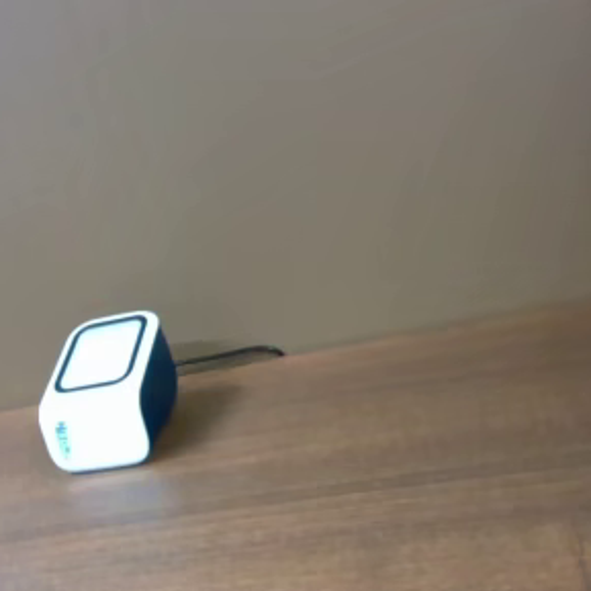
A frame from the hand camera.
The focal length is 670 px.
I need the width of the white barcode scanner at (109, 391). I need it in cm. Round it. 11
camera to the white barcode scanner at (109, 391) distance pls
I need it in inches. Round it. 20
